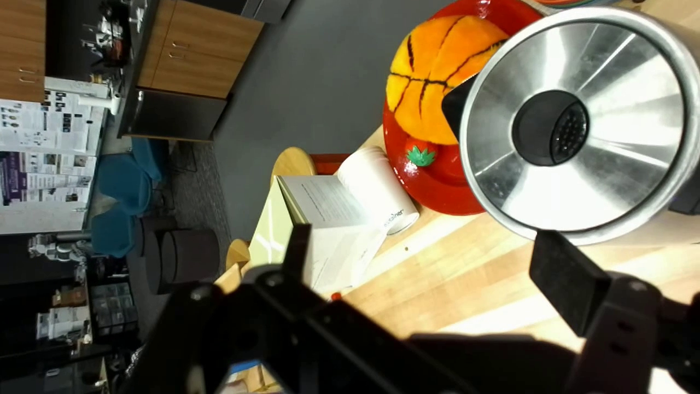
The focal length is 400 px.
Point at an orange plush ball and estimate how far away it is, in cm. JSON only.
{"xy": [448, 47], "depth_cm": 40.8}
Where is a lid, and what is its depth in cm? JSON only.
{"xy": [579, 163], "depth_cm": 19.2}
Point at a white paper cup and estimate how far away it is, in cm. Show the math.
Location: (365, 173)
Edges: (351, 154), (412, 223)
Size in the image = √((412 − 351)² + (223 − 154)²) = 92 px
Actual size ≈ 12.9 cm
Depth = focal length × actual size ÷ size in the image = 400 × 12.9 ÷ 92 = 56.1 cm
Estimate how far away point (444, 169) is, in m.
0.527
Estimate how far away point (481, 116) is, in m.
0.240
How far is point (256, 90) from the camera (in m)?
3.504
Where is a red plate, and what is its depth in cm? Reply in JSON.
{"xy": [433, 184], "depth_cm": 52.8}
